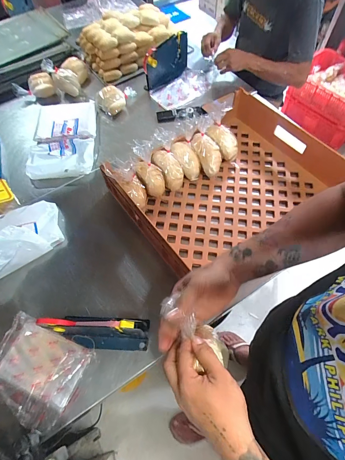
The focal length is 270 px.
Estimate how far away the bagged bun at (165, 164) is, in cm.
78.3
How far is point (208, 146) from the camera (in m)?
0.762
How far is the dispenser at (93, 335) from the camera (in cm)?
58.4
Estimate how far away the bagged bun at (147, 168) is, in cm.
75.1
